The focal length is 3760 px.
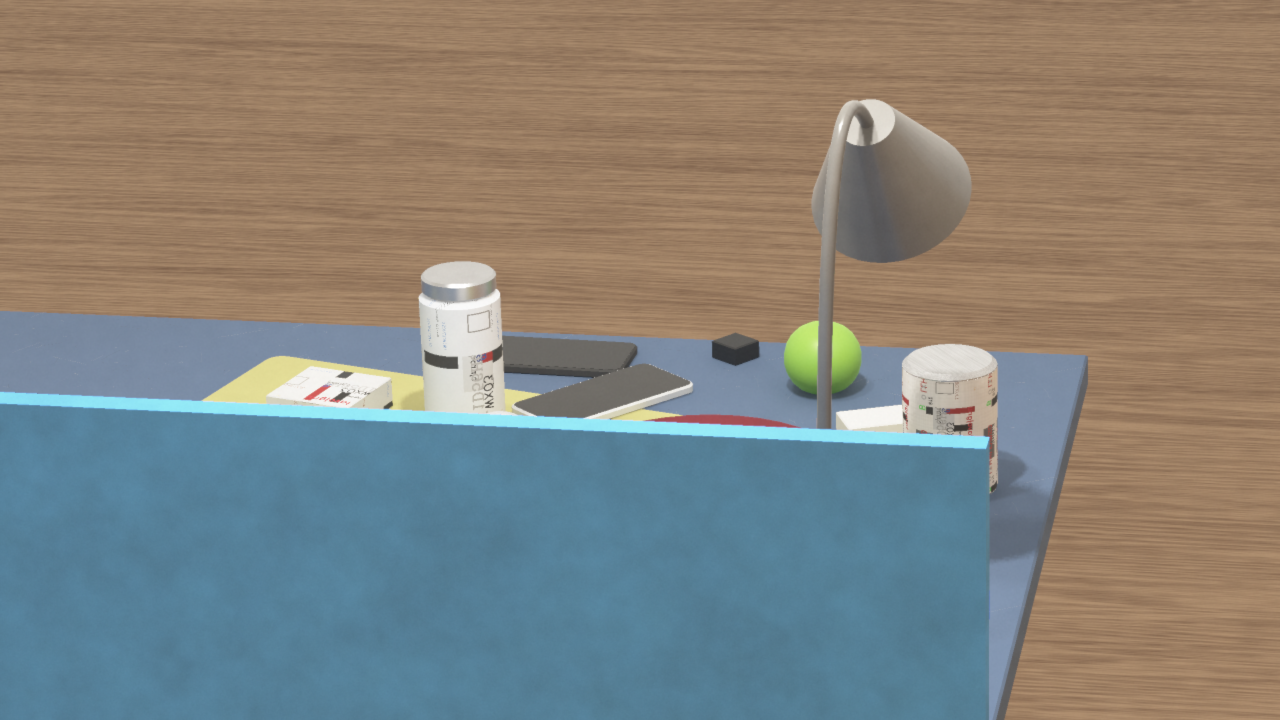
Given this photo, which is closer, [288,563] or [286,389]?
[288,563]

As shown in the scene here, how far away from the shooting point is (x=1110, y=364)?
18.017ft

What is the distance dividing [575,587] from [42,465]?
36.5 cm

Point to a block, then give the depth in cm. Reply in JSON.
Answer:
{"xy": [735, 349], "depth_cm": 322.9}

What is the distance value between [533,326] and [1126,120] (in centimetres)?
140.2

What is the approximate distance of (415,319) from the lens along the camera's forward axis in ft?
18.915

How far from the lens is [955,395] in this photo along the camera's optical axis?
2.897m

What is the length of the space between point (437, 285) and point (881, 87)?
3892 mm

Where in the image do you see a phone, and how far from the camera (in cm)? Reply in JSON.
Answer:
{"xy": [565, 356], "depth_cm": 324.7}

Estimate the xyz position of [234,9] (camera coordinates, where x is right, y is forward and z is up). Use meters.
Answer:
(-0.808, 7.493, 0.699)

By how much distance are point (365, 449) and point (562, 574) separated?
0.497 ft

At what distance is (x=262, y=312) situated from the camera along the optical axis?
5817mm

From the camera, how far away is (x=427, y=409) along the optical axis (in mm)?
3076

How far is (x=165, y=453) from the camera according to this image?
246.9 centimetres

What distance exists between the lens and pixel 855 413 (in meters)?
3.065

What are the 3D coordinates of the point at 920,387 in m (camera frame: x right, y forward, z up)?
(0.217, 2.904, -0.021)

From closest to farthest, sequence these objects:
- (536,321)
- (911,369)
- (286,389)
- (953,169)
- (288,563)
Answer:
(288,563)
(953,169)
(911,369)
(286,389)
(536,321)

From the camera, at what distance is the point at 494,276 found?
3043mm

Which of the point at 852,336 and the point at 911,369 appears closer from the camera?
the point at 911,369
